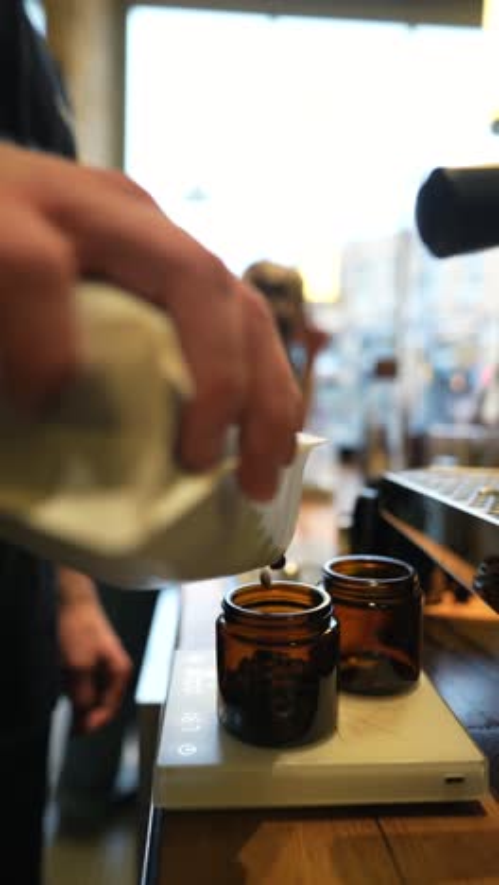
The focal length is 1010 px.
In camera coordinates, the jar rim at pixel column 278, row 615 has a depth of 49.7 cm.
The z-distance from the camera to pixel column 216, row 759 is 49.1 cm.
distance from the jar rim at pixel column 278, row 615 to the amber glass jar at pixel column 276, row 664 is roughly 2.4 cm
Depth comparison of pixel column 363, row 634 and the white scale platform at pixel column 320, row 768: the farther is pixel column 363, row 634.
